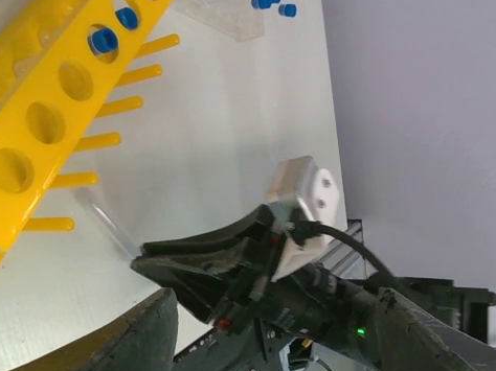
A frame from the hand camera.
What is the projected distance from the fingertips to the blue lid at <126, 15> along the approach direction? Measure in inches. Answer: 7.8
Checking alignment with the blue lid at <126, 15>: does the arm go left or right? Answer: left
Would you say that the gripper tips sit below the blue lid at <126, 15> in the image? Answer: yes
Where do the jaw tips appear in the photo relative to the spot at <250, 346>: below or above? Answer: above
